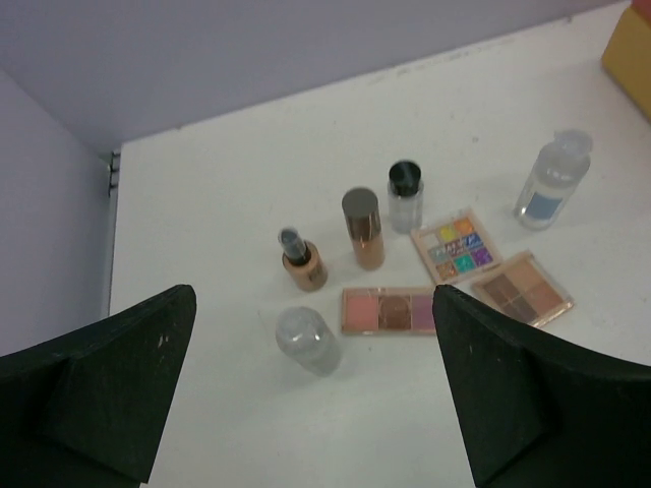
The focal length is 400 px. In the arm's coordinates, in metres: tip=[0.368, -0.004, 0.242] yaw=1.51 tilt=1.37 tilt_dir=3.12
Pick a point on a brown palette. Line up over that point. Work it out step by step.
Brown palette: pixel (521, 288)
Where the gripper would land: (372, 390)
Error right in the picture ≈ 0.149 m
Error up in the picture ≈ 0.089 m
Picture right, in the arm's axes = (cos(yaw), sin(yaw)) = (cos(1.51), sin(1.51)) = (0.061, 0.998)
Picture up, in the arm's axes = (-sin(yaw), cos(yaw)) = (-0.998, 0.061)
Move = error right × picture right + error up × picture up = 0.149 × (0.061, 0.998) + 0.089 × (-0.998, 0.061) = (-0.080, 0.154) m
Goal = tip + move = (0.368, -0.004) + (-0.080, 0.154) = (0.288, 0.150) m
Distance to move = √((-0.080)² + 0.154²) = 0.174 m
Lined up to begin with (within 0.02 m)? 0.174 ≥ 0.02, so no
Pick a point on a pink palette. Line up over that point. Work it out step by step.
Pink palette: pixel (387, 310)
Where the gripper would land: (372, 390)
Error right in the picture ≈ 0.020 m
Error up in the picture ≈ 0.074 m
Picture right, in the arm's axes = (cos(yaw), sin(yaw)) = (cos(1.51), sin(1.51)) = (0.061, 0.998)
Picture up, in the arm's axes = (-sin(yaw), cos(yaw)) = (-0.998, 0.061)
Move = error right × picture right + error up × picture up = 0.020 × (0.061, 0.998) + 0.074 × (-0.998, 0.061) = (-0.073, 0.024) m
Goal = tip + move = (0.368, -0.004) + (-0.073, 0.024) = (0.295, 0.020) m
Distance to move = √((-0.073)² + 0.024²) = 0.077 m
Lined up to begin with (within 0.02 m)? 0.077 ≥ 0.02, so no
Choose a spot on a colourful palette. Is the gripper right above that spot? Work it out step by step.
Colourful palette: pixel (458, 245)
Where the gripper would land: (372, 390)
Error right in the picture ≈ 0.097 m
Error up in the picture ≈ 0.140 m
Picture right, in the arm's axes = (cos(yaw), sin(yaw)) = (cos(1.51), sin(1.51)) = (0.061, 0.998)
Picture up, in the arm's axes = (-sin(yaw), cos(yaw)) = (-0.998, 0.061)
Move = error right × picture right + error up × picture up = 0.097 × (0.061, 0.998) + 0.140 × (-0.998, 0.061) = (-0.134, 0.105) m
Goal = tip + move = (0.368, -0.004) + (-0.134, 0.105) = (0.234, 0.101) m
Distance to move = √((-0.134)² + 0.105²) = 0.170 m
Lined up (within 0.02 m)? 0.170 ≥ 0.02, so no
